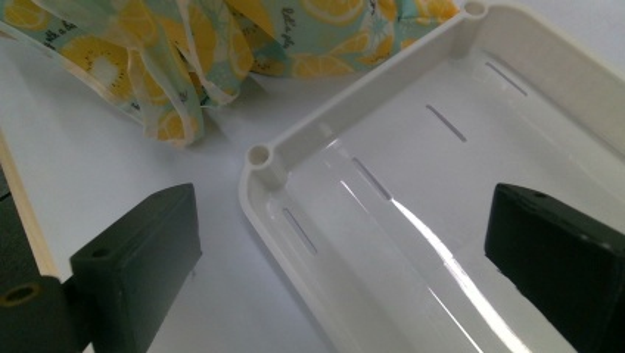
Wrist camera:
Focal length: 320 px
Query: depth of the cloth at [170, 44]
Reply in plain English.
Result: Along the camera's viewing axis, the cloth at [170, 44] is 5.8 in out.
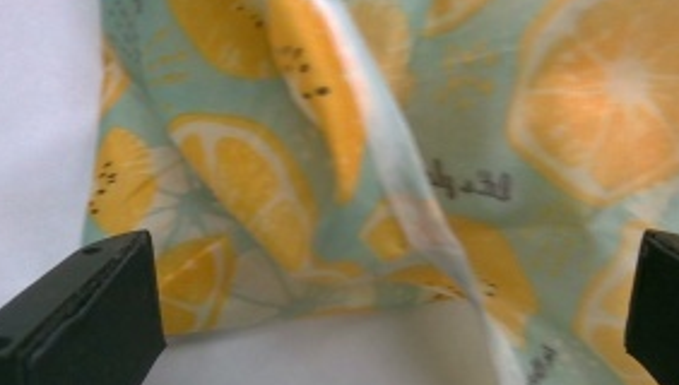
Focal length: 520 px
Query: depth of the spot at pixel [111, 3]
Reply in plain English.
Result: Along the camera's viewing axis, the spot at pixel [111, 3] is 5.0 in out.
